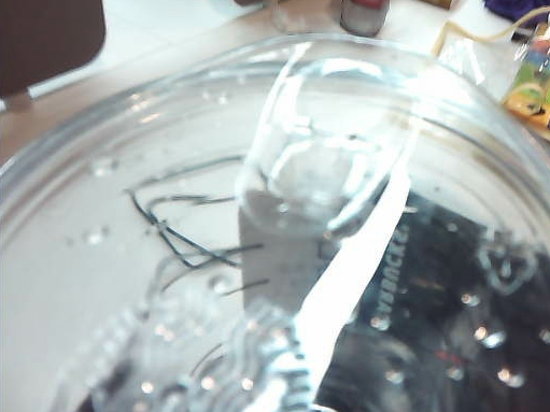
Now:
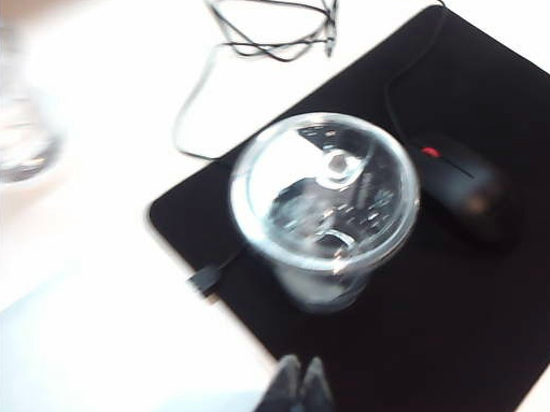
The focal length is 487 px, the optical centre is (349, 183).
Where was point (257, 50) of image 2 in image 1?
[207, 257]
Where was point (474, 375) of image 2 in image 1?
out of view
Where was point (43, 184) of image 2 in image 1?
out of view
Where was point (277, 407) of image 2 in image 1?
on the gripper
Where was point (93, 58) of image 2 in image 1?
out of view
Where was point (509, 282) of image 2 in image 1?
out of view
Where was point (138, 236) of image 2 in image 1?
out of view
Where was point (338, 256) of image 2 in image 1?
out of view
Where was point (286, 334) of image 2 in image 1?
out of view
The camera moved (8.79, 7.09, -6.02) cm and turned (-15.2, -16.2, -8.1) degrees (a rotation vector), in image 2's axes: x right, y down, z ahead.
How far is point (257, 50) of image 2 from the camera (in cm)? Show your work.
Match in image 1: (207, 257)
Lens distortion: small
Corrected for the turn = (207, 257) rotated by (15.2, 16.2, 8.1) degrees = (349, 116)
Shift in x = 349 - 257 = 92 px
Pixels from centre = 349 - 349 = 0 px
Depth = (focal length * move right - pixels from centre * move ahead) / shift = (487 * 8.79 - 0 * (-6.02)) / 92 = (4280.73 - 0) / 92 = 4280.73 / 92 = 46.5 cm
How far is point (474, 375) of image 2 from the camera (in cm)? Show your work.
Match in image 1: out of view, so can't triangulate
Depth ~ 32.8 cm
